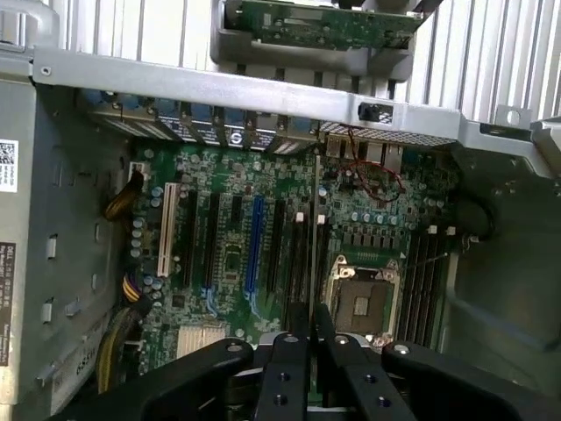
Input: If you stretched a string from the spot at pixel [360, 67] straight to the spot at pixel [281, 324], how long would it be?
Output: 0.276 meters
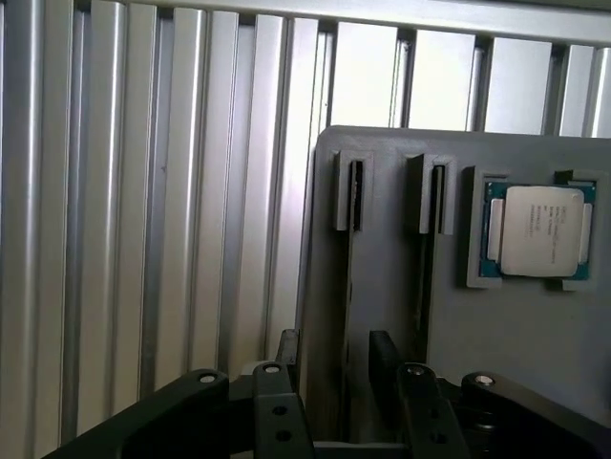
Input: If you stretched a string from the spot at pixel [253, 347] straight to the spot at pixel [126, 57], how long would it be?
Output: 0.160 meters
